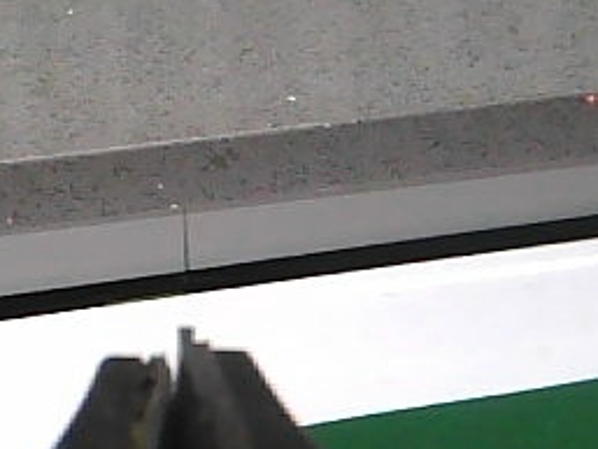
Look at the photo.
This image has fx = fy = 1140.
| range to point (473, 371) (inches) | 22.3 |
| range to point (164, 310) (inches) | 23.9 |
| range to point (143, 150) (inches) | 22.2 |
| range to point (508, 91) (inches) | 23.9 |
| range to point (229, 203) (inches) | 23.5 |
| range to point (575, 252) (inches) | 25.6 |
